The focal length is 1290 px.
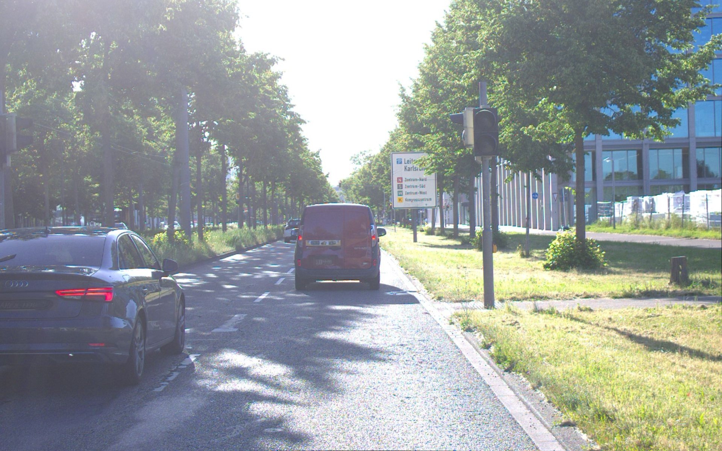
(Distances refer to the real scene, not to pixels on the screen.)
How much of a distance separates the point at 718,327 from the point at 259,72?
28958 mm

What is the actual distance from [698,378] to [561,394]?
76.1 inches

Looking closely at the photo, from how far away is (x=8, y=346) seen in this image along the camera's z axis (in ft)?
32.1

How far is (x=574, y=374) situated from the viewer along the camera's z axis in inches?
448

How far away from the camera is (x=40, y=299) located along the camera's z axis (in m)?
9.92

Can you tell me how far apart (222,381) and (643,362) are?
4.07 metres

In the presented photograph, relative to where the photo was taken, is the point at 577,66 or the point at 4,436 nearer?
the point at 4,436

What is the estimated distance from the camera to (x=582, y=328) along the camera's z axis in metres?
16.2

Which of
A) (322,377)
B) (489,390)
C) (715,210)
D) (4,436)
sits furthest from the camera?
(715,210)

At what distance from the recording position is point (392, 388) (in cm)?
1164

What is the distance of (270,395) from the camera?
11263mm

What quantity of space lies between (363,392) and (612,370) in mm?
2309

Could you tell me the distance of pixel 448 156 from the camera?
201 ft

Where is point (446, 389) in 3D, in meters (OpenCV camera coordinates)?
(0.78, 1.50, 11.54)

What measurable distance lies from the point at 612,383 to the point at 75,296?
4.47 meters

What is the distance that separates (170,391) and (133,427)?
195 centimetres

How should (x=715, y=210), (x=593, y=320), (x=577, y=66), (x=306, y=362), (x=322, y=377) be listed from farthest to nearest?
(x=715, y=210), (x=577, y=66), (x=593, y=320), (x=306, y=362), (x=322, y=377)

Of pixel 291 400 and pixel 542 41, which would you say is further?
pixel 542 41

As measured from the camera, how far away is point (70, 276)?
1015cm

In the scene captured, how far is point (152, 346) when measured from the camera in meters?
11.5

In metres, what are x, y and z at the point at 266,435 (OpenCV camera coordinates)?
(-0.66, 1.51, 9.16)

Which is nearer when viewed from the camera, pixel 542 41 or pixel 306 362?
pixel 306 362

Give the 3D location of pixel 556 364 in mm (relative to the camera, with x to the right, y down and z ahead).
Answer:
(1853, 1334, 12056)
